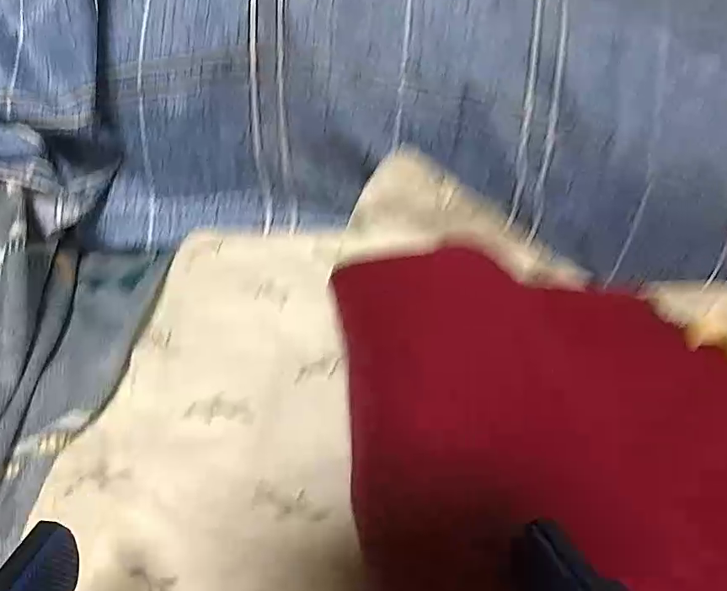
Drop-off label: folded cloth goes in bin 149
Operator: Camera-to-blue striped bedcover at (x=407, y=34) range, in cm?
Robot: 21 centimeters
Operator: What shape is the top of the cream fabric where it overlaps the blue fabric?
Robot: A pointed corner
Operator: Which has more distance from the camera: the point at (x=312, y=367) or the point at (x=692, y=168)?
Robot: the point at (x=692, y=168)
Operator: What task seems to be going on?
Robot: The gripper seems to be handling or tidying pieces of fabric.
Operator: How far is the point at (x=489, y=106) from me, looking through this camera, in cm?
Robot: 22 centimeters
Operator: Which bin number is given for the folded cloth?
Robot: Bin 149
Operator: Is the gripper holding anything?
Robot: Not that can be clearly seen
